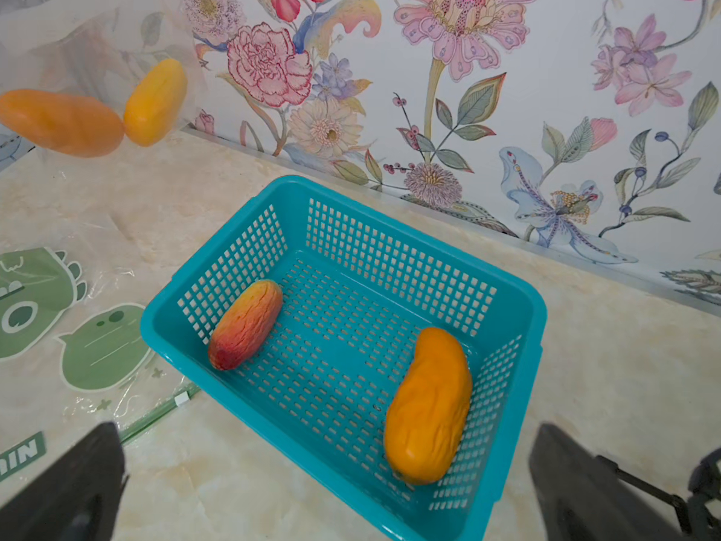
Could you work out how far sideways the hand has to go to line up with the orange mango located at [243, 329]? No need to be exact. Left 104 millimetres.
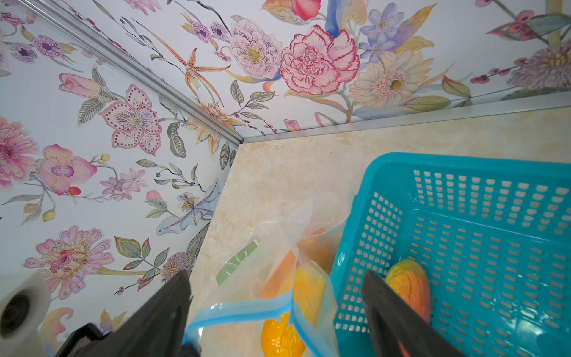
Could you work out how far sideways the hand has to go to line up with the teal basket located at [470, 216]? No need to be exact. Right 242 millimetres.
